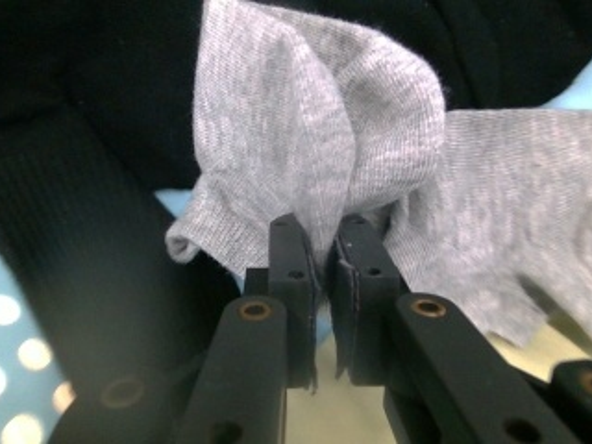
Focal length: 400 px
Judging by eye, the spot at <169, 308> is 135 mm from the camera.
The direct distance between the spot at <493, 148> and the spot at <591, 67> works out to 47 mm.
From where the picture was taken, the spot at <493, 148> is about 126 mm away.
Between the spot at <461, 169> and the spot at <306, 213>, the object deeper in the scene is the spot at <461, 169>.
Going straight from the spot at <476, 221> to the spot at <383, 65> covers 59 mm.
